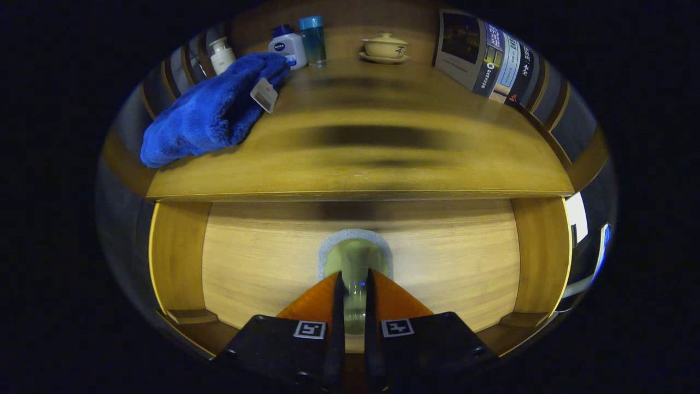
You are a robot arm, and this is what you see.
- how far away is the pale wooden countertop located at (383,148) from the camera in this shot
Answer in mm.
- Depth: 105 millimetres.
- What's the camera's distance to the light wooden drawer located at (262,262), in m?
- The camera is 0.186 metres from the light wooden drawer located at (262,262).
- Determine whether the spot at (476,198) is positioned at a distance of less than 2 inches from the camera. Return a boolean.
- false
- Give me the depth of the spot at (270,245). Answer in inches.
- Somewhere near 7.7 inches.
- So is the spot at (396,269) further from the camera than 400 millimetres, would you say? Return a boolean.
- false
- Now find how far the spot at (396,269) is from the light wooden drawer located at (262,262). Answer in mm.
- Straight line: 158 millimetres.
